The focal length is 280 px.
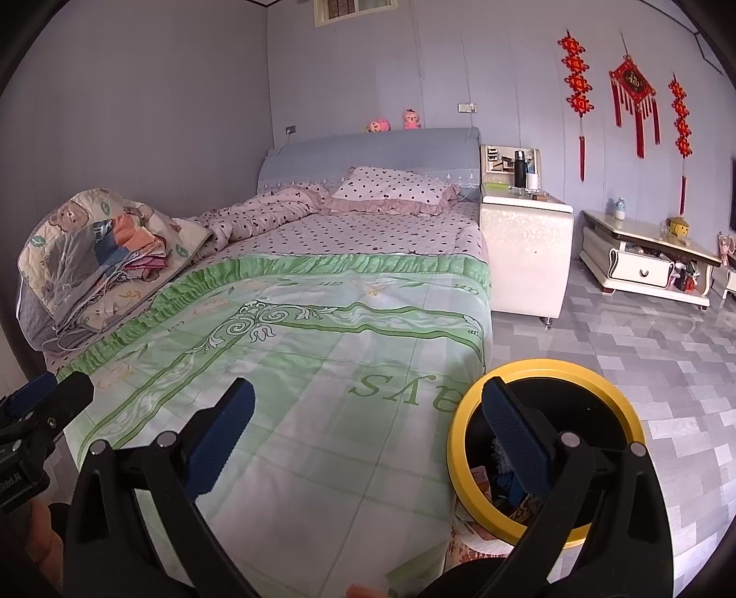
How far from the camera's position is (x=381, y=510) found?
0.227 meters

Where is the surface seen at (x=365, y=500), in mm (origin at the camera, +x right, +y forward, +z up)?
(-4, 239, -208)

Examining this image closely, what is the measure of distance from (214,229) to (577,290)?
224.0 centimetres

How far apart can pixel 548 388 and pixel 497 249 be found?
98.0 cm

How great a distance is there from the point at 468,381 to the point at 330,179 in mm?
2096

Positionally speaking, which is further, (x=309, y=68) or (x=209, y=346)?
(x=309, y=68)

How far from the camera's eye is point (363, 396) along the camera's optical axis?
0.381 m

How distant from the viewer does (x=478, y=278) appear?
0.727m

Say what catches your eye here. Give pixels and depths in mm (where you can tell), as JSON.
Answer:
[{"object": "bed", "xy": [322, 258], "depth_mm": 989}, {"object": "low TV cabinet", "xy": [644, 258]}, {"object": "white nightstand", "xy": [525, 249], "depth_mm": 1141}, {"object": "yellow-rimmed trash bin", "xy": [465, 442], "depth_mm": 281}, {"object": "dotted pillow", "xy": [391, 184], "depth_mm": 1722}]

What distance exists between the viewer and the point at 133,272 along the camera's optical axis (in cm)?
78.1

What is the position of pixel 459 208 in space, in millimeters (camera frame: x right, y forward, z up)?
(550, 1602, 549)

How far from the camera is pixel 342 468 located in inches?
10.92

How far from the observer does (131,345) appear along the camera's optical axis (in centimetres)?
53.1

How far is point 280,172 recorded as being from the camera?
7.734 ft

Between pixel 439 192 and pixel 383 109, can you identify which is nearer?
pixel 439 192

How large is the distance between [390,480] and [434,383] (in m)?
0.164

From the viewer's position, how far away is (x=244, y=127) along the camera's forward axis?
216.0 cm

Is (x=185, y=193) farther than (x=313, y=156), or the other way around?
(x=313, y=156)
